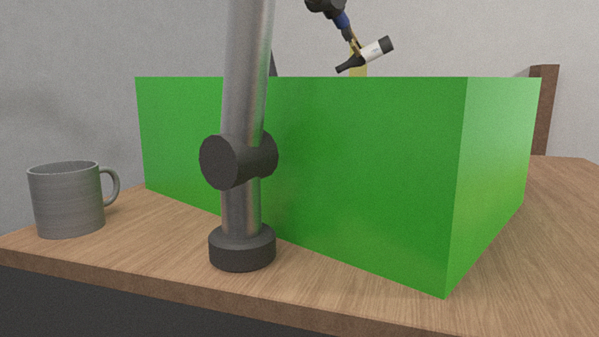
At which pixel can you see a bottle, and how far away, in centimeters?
(368, 54), 140.8 centimeters

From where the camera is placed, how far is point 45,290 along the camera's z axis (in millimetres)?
1929

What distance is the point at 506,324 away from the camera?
339mm

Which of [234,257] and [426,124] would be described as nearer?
[426,124]

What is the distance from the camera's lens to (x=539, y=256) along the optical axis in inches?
18.49

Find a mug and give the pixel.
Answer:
(69, 198)

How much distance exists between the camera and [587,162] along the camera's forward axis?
1.00 m

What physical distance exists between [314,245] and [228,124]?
19.1 cm

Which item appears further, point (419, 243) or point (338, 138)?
point (338, 138)

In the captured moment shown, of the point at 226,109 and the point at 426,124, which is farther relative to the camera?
the point at 226,109

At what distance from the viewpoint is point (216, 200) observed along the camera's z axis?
1.971 ft

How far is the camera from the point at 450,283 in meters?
0.38

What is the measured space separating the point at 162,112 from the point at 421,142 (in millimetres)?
475

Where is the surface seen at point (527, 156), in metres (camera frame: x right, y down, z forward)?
(0.388, -0.020, 0.632)

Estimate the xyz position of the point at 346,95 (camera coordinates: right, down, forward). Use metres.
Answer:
(0.052, -0.080, 0.407)

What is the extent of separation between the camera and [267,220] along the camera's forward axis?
52.9cm

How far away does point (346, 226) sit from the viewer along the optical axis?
440mm

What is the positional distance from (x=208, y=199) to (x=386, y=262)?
322mm

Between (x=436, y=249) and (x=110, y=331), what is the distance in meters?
1.69
